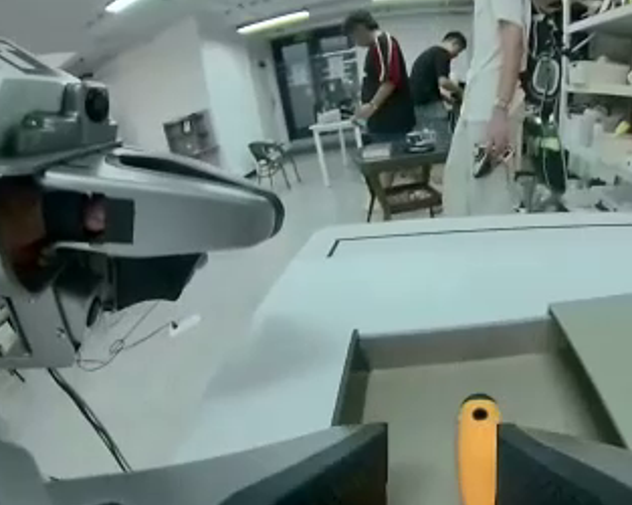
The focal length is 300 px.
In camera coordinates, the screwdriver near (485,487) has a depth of 3.9 in.
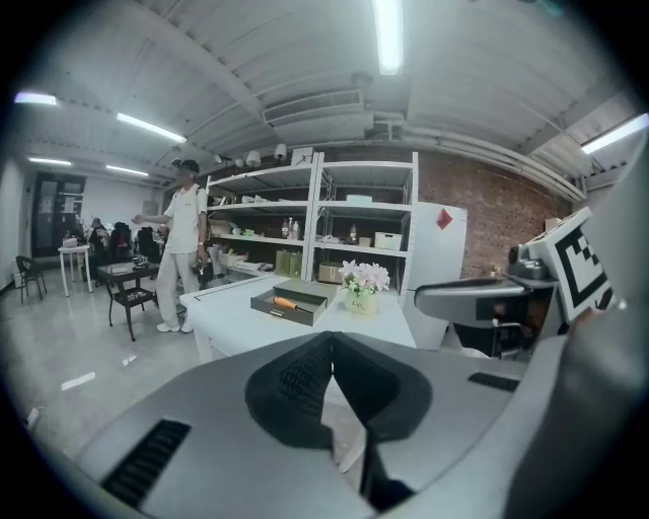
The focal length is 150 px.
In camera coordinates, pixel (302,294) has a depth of 23.0 in.
